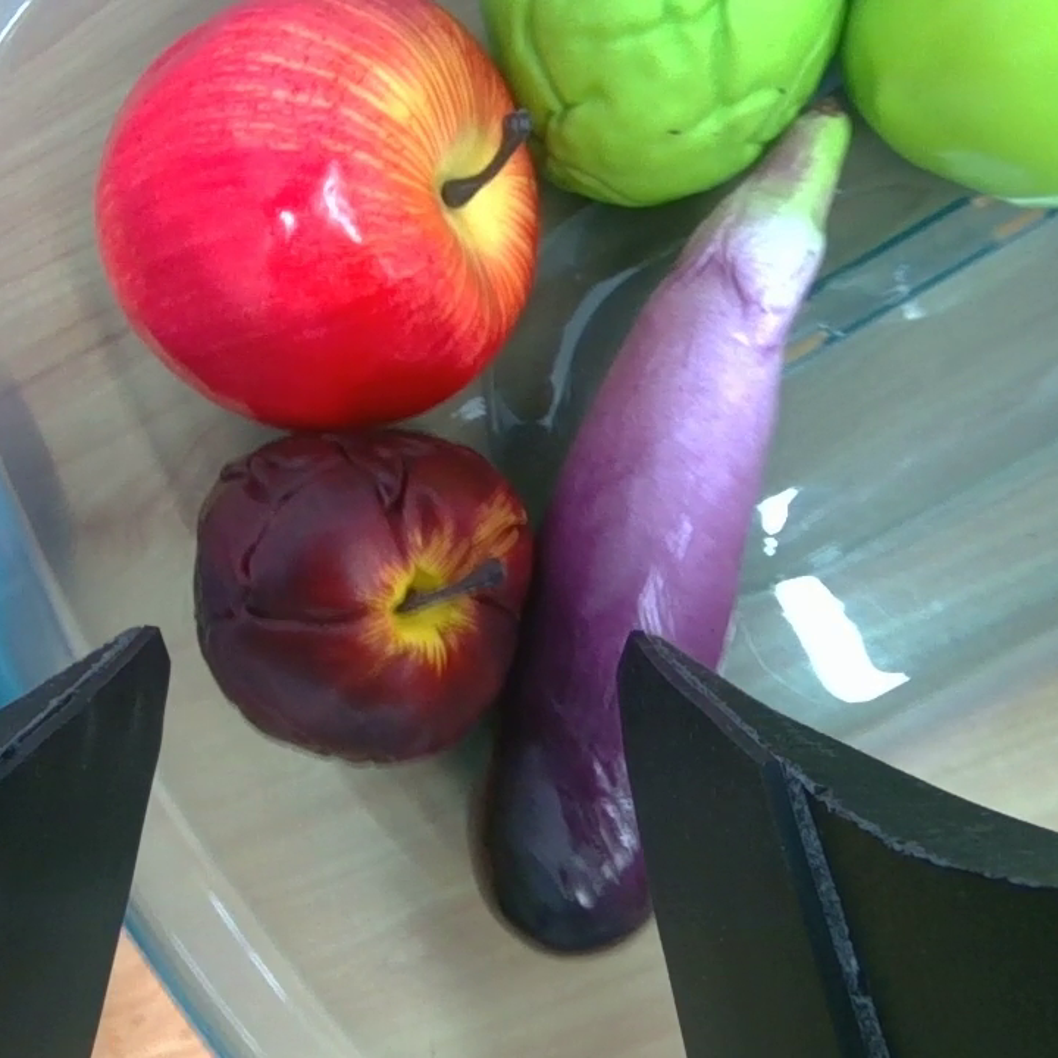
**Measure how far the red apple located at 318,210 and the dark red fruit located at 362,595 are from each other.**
6.1 centimeters

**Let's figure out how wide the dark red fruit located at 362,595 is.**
5.9 centimeters

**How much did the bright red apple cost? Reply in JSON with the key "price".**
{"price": "can't tell from the photo"}

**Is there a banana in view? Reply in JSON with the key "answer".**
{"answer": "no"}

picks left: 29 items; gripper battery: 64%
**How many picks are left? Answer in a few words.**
29 items left

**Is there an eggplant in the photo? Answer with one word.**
Yes

